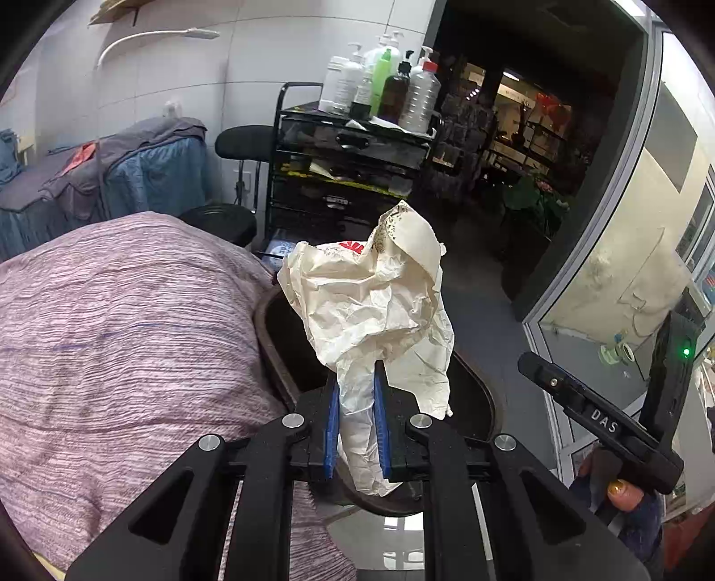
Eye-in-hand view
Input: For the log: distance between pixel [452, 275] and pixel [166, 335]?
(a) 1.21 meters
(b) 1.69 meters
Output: b
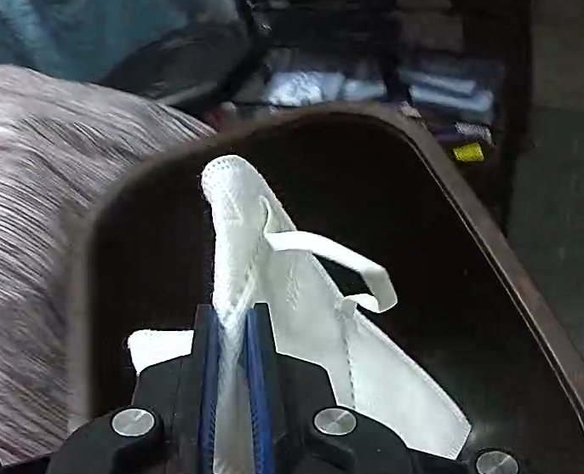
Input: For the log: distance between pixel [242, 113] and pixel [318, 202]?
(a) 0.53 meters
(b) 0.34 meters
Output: b
